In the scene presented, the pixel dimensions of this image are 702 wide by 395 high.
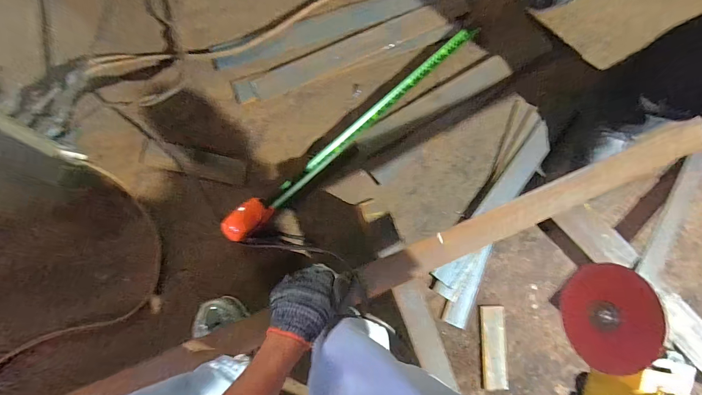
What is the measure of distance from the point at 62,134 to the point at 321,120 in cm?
44.7

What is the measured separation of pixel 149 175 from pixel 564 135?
85.6cm

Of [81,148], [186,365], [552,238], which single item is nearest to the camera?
[186,365]

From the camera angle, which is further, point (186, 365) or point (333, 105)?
point (333, 105)

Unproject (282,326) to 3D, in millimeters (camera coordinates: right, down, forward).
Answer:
(-92, 173, 427)

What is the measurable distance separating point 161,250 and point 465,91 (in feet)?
2.183

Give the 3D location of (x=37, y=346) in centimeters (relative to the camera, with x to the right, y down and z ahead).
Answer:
(-56.5, 26.8, 57.4)

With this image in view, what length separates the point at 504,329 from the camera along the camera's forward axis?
2.093 ft

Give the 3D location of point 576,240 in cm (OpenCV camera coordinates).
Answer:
(44.5, 8.6, 63.1)

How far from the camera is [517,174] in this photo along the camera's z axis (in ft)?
2.155

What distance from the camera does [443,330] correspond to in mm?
615

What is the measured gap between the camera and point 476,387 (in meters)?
0.615

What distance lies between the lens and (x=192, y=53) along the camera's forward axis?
1.981 feet

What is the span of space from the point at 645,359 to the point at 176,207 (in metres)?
0.665

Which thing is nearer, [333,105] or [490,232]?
[490,232]

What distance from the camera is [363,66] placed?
2.133 feet

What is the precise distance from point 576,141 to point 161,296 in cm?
88.9

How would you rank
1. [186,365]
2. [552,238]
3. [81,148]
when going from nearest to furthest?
[186,365] < [81,148] < [552,238]

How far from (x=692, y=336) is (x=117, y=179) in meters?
1.154

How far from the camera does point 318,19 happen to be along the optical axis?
0.650m

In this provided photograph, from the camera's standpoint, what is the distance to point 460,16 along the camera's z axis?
0.713 meters

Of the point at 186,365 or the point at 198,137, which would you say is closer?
the point at 186,365

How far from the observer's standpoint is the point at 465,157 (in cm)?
65.9
